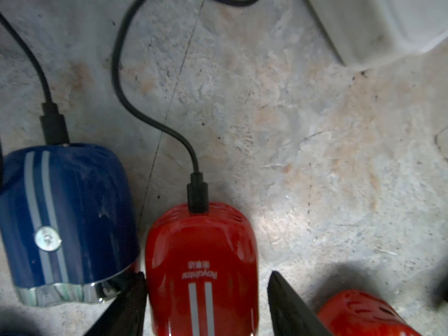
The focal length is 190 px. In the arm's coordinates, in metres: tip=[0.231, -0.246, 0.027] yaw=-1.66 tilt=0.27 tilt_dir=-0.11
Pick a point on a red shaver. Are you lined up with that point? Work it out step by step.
Red shaver: pixel (200, 262)
Where the gripper would land: (208, 277)
Error right in the image ≈ -0.004 m
Error up in the image ≈ 0.018 m
Image right, in the arm's axes = (cos(yaw), sin(yaw)) = (cos(-1.66), sin(-1.66)) = (-0.089, -0.996)
Image up, in the arm's axes = (-sin(yaw), cos(yaw)) = (0.996, -0.089)
Move = error right × image right + error up × image up = -0.004 × (-0.089, -0.996) + 0.018 × (0.996, -0.089) = (0.018, 0.002) m
Target = tip + move = (0.231, -0.246) + (0.018, 0.002) = (0.249, -0.244) m
Distance to move = √(0.018² + 0.002²) = 0.018 m
Lined up (within 0.02 m)? 0.018 < 0.02, so yes
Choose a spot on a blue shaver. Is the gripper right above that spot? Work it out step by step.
Blue shaver: pixel (59, 221)
Where the gripper would land: (208, 277)
Error right in the image ≈ -0.060 m
Error up in the image ≈ 0.034 m
Image right, in the arm's axes = (cos(yaw), sin(yaw)) = (cos(-1.66), sin(-1.66)) = (-0.089, -0.996)
Image up, in the arm's axes = (-sin(yaw), cos(yaw)) = (0.996, -0.089)
Move = error right × image right + error up × image up = -0.060 × (-0.089, -0.996) + 0.034 × (0.996, -0.089) = (0.039, 0.057) m
Target = tip + move = (0.231, -0.246) + (0.039, 0.057) = (0.270, -0.189) m
Distance to move = √(0.039² + 0.057²) = 0.069 m
Lined up (within 0.02 m)? 0.069 ≥ 0.02, so no
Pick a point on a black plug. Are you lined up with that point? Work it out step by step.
Black plug: pixel (198, 192)
Where the gripper would land: (208, 277)
Error right in the image ≈ -0.005 m
Error up in the image ≈ 0.042 m
Image right, in the arm's axes = (cos(yaw), sin(yaw)) = (cos(-1.66), sin(-1.66)) = (-0.089, -0.996)
Image up, in the arm's axes = (-sin(yaw), cos(yaw)) = (0.996, -0.089)
Move = error right × image right + error up × image up = -0.005 × (-0.089, -0.996) + 0.042 × (0.996, -0.089) = (0.042, 0.001) m
Target = tip + move = (0.231, -0.246) + (0.042, 0.001) = (0.273, -0.245) m
Distance to move = √(0.042² + 0.001²) = 0.042 m
Lined up (within 0.02 m)? 0.042 ≥ 0.02, so no
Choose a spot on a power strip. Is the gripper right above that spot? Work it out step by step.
Power strip: pixel (393, 26)
Where the gripper would land: (208, 277)
Error right in the image ≈ 0.064 m
Error up in the image ≈ 0.100 m
Image right, in the arm's axes = (cos(yaw), sin(yaw)) = (cos(-1.66), sin(-1.66)) = (-0.089, -0.996)
Image up, in the arm's axes = (-sin(yaw), cos(yaw)) = (0.996, -0.089)
Move = error right × image right + error up × image up = 0.064 × (-0.089, -0.996) + 0.100 × (0.996, -0.089) = (0.094, -0.073) m
Target = tip + move = (0.231, -0.246) + (0.094, -0.073) = (0.325, -0.319) m
Distance to move = √(0.094² + (-0.073)²) = 0.119 m
Lined up (within 0.02 m)? 0.119 ≥ 0.02, so no
